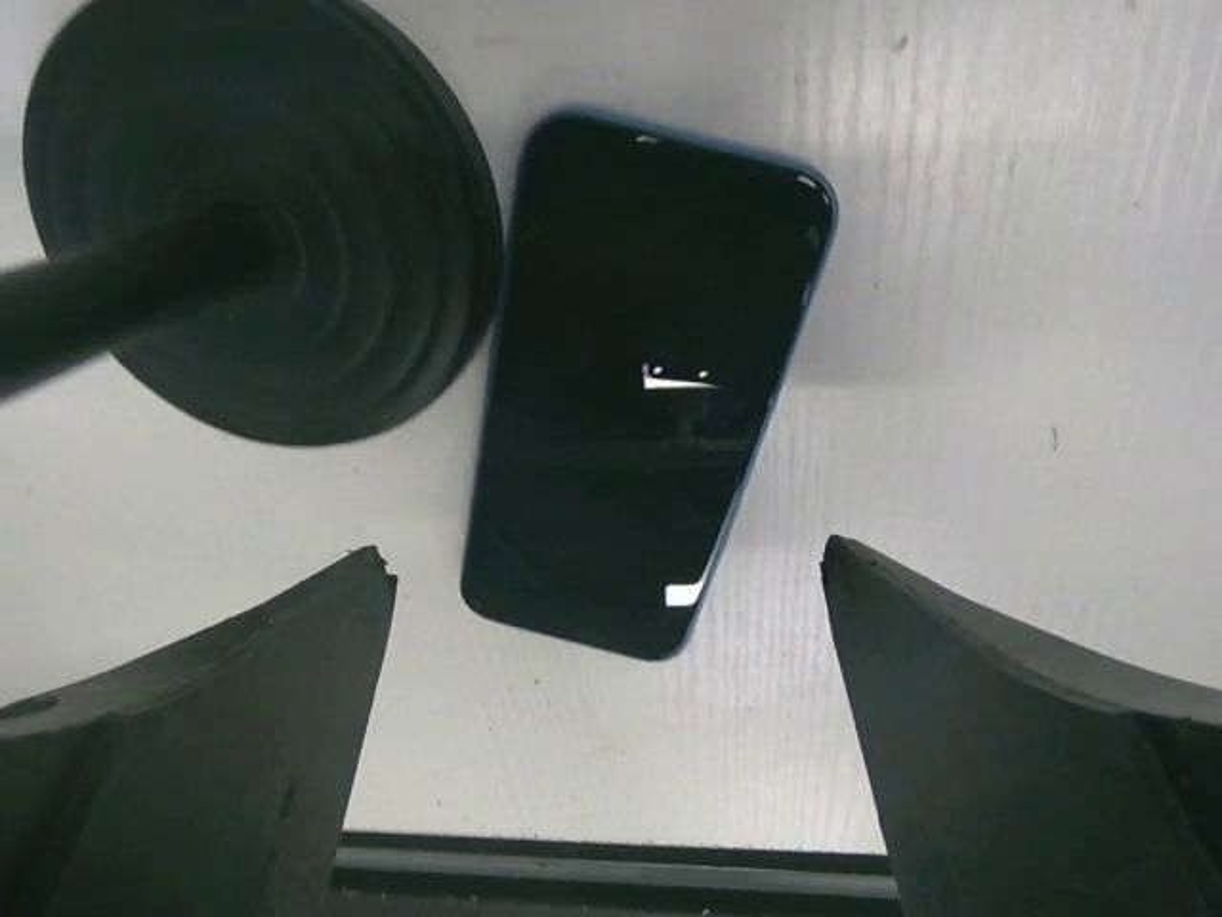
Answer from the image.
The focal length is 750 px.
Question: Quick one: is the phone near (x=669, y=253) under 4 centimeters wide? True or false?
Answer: False.

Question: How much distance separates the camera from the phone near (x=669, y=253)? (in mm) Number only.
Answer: 174

